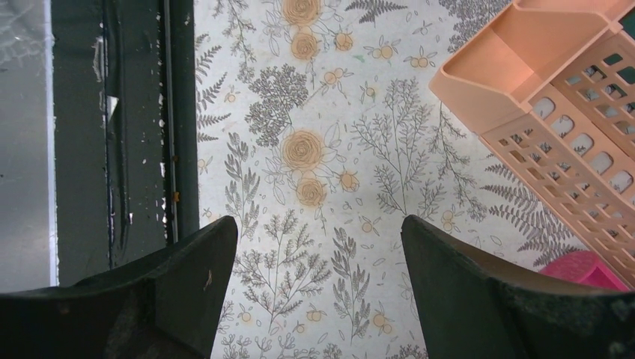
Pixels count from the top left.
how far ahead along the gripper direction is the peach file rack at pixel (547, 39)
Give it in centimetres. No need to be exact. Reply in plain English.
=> Moving straight along its axis, the tool tip reaches the level of the peach file rack at pixel (547, 39) after 18 cm.
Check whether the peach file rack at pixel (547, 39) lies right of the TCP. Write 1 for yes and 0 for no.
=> 1
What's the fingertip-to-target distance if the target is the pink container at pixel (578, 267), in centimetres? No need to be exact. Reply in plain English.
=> The gap from the gripper tips to the pink container at pixel (578, 267) is around 24 cm.
